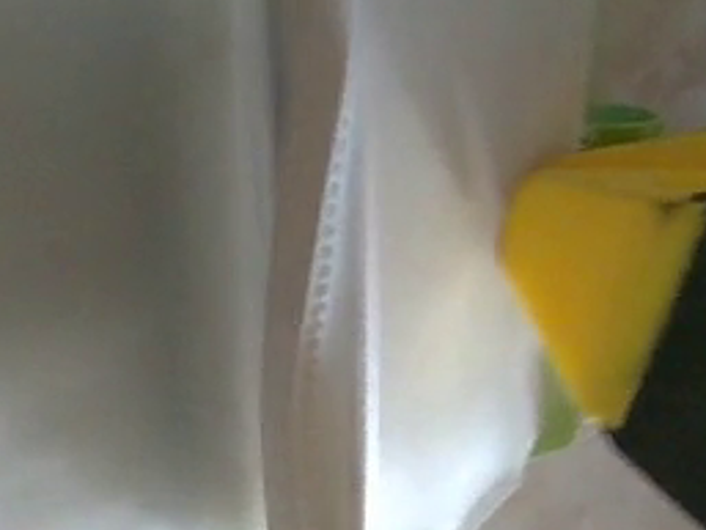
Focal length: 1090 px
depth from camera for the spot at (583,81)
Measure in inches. 7.0
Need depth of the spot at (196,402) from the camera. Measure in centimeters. 14.4
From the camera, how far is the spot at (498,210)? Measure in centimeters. 16.7
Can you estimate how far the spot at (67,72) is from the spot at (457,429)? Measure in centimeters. 8.9
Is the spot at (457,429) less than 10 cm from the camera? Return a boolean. false
